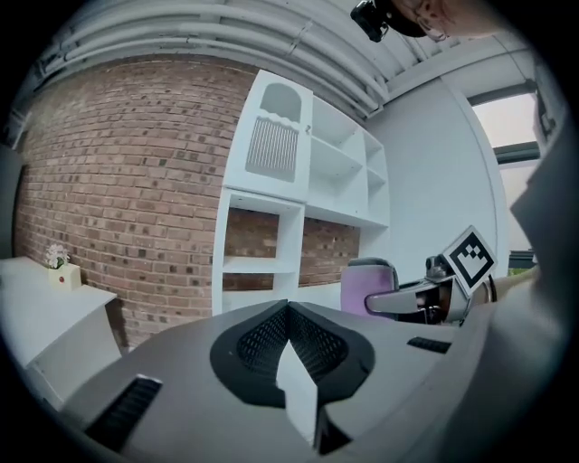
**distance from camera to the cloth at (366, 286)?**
Approximately 7.4 in.

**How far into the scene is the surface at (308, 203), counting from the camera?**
Approximately 20.6 in.

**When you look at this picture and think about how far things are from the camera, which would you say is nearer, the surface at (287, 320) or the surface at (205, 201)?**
The surface at (287, 320).

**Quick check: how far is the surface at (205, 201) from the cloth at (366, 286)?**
Approximately 29.3 in.

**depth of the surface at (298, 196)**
Approximately 19.3 in.

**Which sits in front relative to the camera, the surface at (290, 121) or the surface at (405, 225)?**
The surface at (290, 121).

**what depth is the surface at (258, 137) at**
Approximately 17.1 in.

